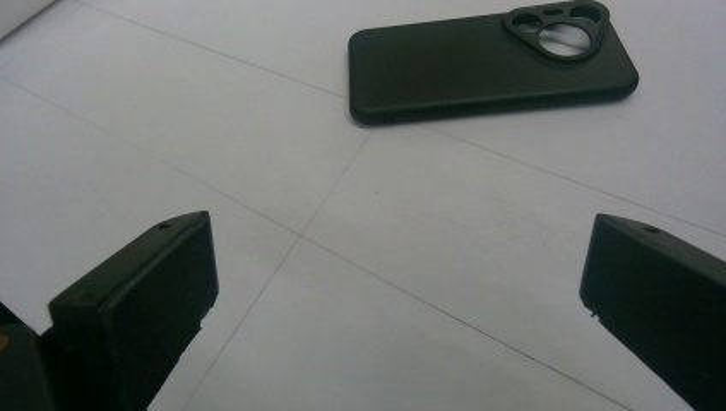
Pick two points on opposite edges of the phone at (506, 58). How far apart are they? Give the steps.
True span ≈ 16.4 cm
Opposite edges: (349, 75), (623, 46)
Span in pixels = sqrt((623 - 349)^2 + (75 - 46)^2) = 276 px
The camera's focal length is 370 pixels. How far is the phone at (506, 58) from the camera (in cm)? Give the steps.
Distance from the camera = focal length * true span / span in pixels = 370 * 16.4 / 276 = 22.0 cm
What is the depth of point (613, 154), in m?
0.198
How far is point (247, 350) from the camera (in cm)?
17.5
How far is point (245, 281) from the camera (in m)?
0.191
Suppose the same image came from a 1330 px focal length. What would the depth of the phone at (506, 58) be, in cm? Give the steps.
Distance from the camera = focal length * true span / span in pixels = 1330 * 16.4 / 276 = 79.0 cm
